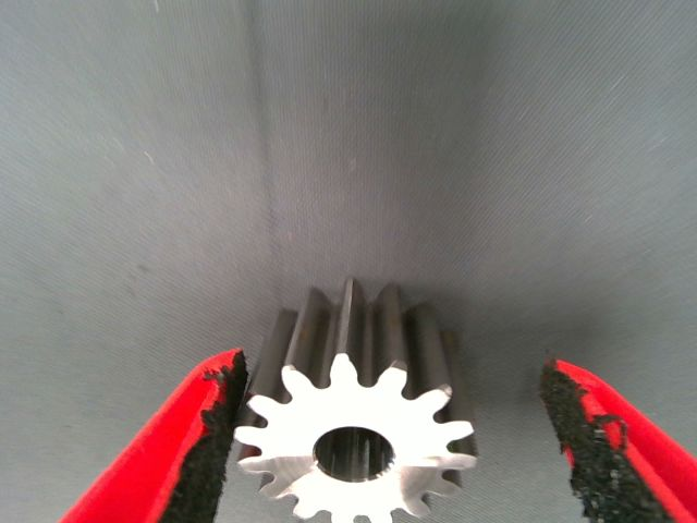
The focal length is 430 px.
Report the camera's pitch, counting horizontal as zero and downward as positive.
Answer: 63 degrees
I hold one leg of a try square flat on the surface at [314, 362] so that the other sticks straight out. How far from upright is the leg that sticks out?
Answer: 82 degrees
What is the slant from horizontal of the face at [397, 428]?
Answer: 4 degrees
